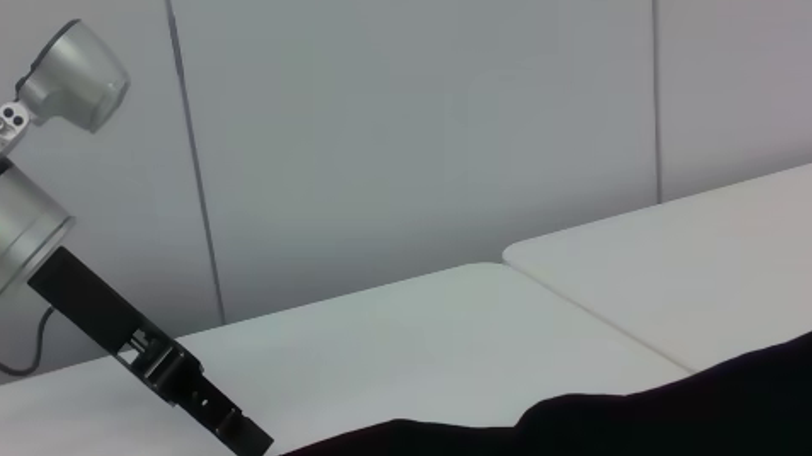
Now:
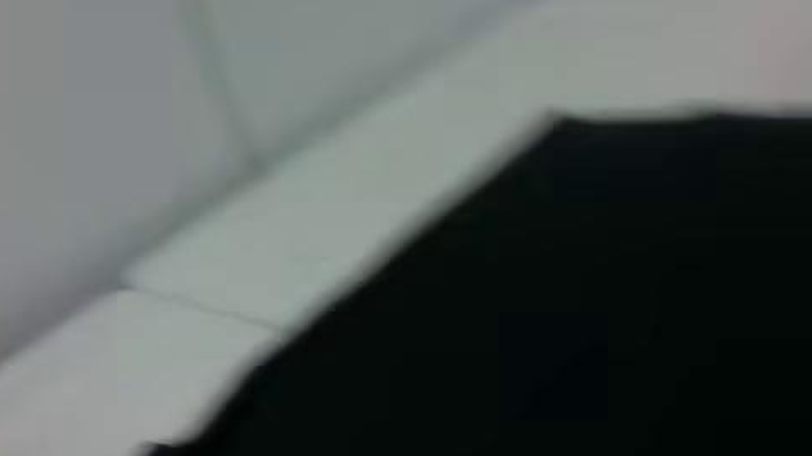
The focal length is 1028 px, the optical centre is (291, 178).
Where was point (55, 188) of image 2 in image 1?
[422, 121]
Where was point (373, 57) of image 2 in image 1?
[793, 83]
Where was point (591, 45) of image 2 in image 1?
out of view
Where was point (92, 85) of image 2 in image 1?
[491, 30]
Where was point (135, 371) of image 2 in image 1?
[461, 324]
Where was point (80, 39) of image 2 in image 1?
out of view
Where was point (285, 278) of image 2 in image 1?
[641, 283]
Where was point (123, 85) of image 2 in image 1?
[521, 38]
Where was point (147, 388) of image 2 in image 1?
[473, 344]
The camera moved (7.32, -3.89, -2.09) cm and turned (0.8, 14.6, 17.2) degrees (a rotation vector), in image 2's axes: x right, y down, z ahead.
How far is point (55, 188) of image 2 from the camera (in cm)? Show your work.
Same point in image 1: (422, 121)
Lens distortion: small
Without the rotation = (422, 121) rotated by (-0.8, -14.6, -17.2) degrees = (142, 138)
Shift in x = 142 − 55 = 87 px
Pixels from centre = 142 − 291 = -149 px
Depth = (focal length × move right − pixels from centre × move ahead) ÷ shift = (1028 × 7.32 − (-149) × (-2.09)) ÷ 87 = (7524.96 − 311.41) ÷ 87 = 7213.55 ÷ 87 = 82.9 cm
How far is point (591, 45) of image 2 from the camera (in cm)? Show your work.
Same point in image 1: out of view, so can't triangulate
Depth ≈ 101.2 cm
